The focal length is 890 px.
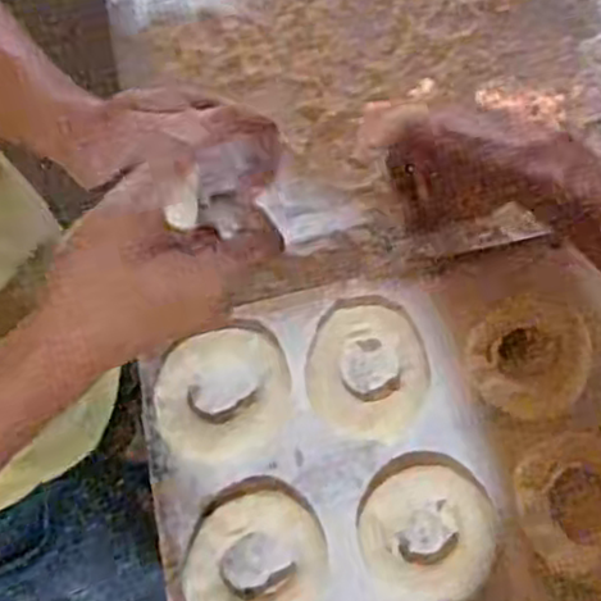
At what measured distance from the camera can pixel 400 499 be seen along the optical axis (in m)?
0.520

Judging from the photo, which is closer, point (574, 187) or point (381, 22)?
point (574, 187)

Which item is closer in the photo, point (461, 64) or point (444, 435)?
point (444, 435)

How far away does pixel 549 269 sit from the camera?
0.540 meters

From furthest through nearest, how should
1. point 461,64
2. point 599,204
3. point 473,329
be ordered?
1. point 461,64
2. point 473,329
3. point 599,204

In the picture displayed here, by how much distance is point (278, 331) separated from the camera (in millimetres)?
562

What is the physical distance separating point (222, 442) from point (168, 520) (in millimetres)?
54

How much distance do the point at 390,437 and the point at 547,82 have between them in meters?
0.337

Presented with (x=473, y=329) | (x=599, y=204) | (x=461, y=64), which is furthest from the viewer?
(x=461, y=64)

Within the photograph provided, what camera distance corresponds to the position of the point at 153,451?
1.789 feet

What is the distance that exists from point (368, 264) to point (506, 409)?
0.606 ft

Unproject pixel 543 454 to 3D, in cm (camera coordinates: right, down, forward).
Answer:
(14.3, 9.0, 51.3)

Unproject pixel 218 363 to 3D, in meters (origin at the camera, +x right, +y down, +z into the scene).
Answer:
(-0.049, 0.038, 0.558)

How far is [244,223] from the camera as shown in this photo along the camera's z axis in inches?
19.43

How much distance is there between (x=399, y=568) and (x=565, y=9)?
47.4 cm

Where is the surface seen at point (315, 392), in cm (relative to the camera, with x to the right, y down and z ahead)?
(1.1, 5.6, 54.9)

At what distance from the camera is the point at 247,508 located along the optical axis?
527 mm

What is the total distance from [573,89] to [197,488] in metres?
0.424

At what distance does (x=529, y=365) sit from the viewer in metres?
0.525

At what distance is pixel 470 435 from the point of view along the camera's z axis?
52.4 cm

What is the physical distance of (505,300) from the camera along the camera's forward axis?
1.787 feet

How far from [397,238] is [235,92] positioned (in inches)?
7.02
